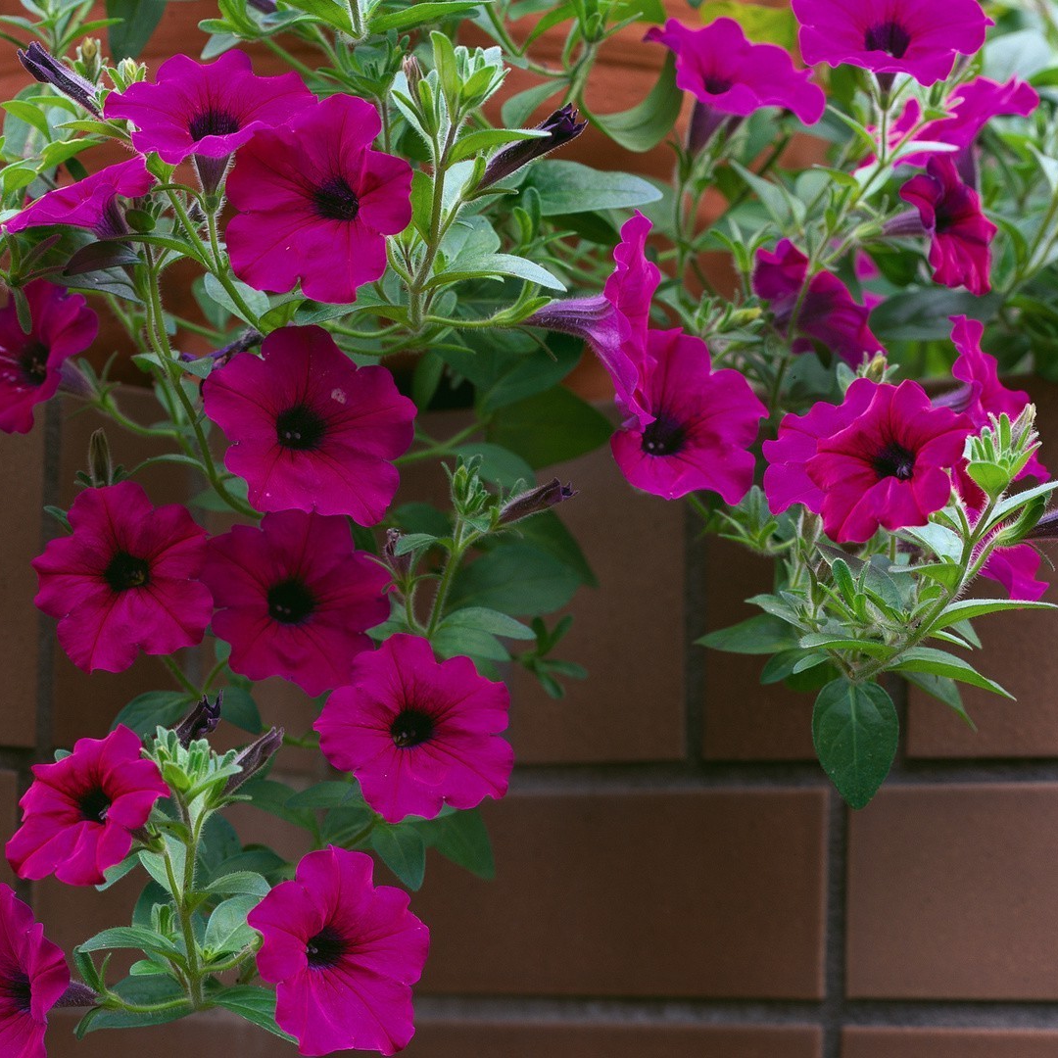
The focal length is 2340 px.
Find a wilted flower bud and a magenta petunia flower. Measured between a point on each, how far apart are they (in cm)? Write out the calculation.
Wilted flower bud: at (534, 145), depth ~ 72.8 cm
Magenta petunia flower: at (310, 426), depth ~ 76.5 cm
Offset across the image ~ 11.3 cm
Depth offset = 76.5 - 72.8 = 3.7 cm
Distance = sqrt(offset across the image**2 + depth offset**2) = sqrt(11.3**2 + 3.7**2) = 11.9 cm
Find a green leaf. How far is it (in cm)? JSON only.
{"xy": [583, 189], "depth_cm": 83.7}
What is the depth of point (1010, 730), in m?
0.899
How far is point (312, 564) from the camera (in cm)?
78.6
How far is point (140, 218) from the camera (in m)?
0.759
